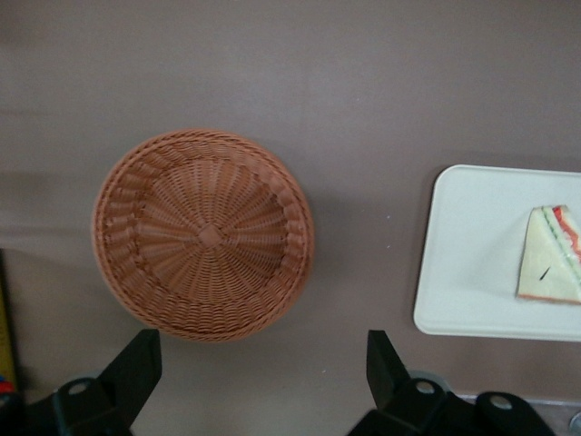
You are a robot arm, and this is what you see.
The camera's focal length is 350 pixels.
the surface at x=404, y=113 z-depth (cm):
48.3
est. distance the surface at x=23, y=227 to the tray near x=473, y=263 (cm):
67.5
basket pixel:
x=204, y=231
